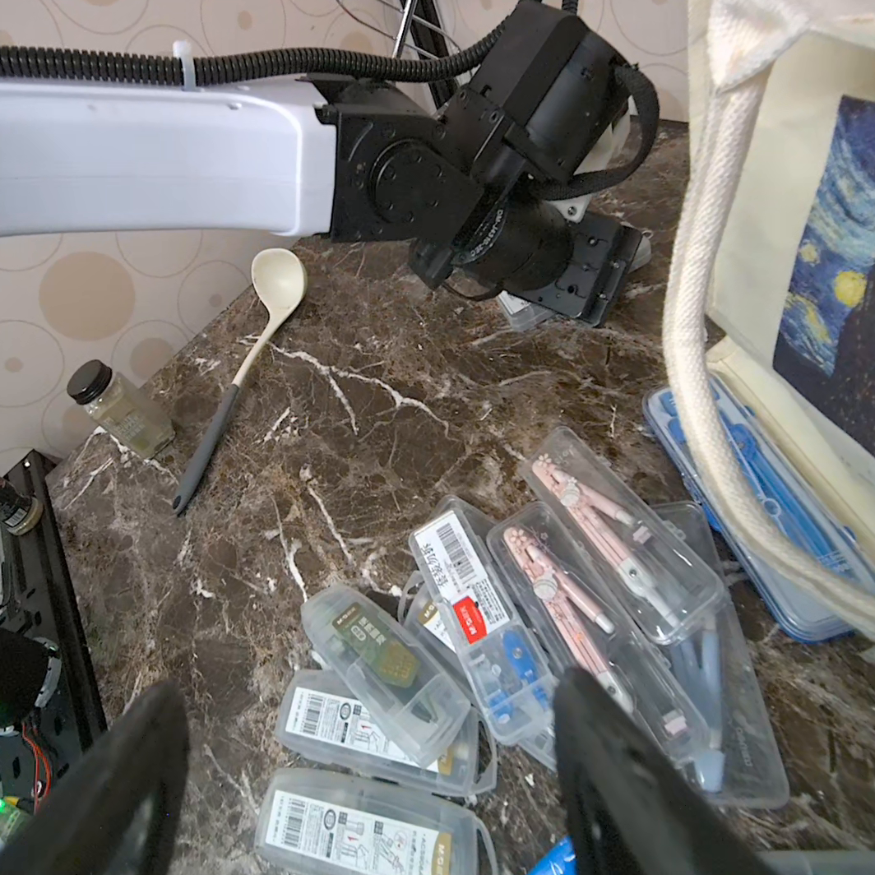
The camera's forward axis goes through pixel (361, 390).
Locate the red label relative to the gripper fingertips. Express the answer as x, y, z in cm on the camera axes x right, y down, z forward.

(5.9, 7.4, 22.3)

